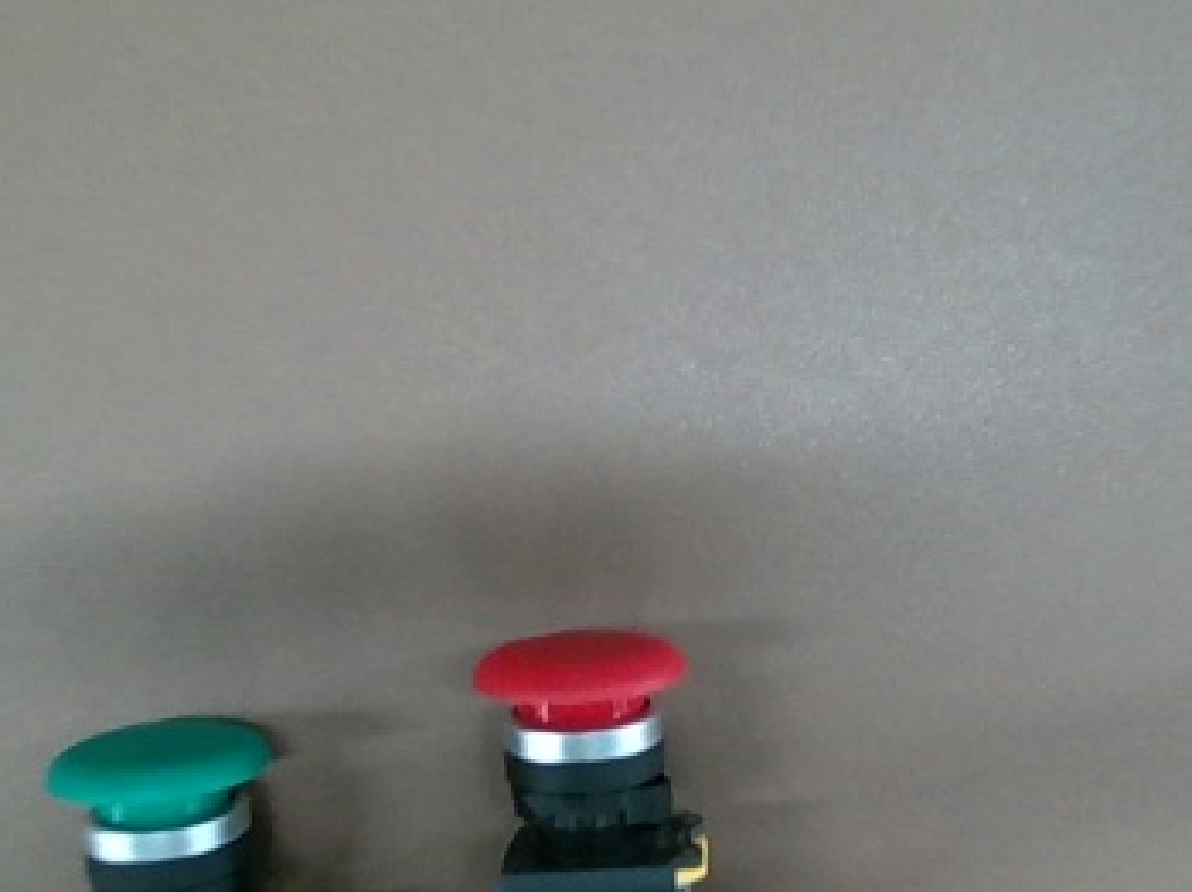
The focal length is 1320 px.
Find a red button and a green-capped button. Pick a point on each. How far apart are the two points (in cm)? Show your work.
Red button: pixel (563, 679), depth ≈ 23.6 cm
Green-capped button: pixel (148, 777), depth ≈ 23.5 cm
Offset in the image plane ≈ 7.7 cm
Depth offset = 23.6 − 23.5 = 0.1 cm
Distance = √(offset in the image plane² + depth offset²) = √(7.7² + 0.1²) = 7.7 cm
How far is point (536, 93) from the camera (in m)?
0.247
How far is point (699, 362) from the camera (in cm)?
25.4
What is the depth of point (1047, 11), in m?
0.246
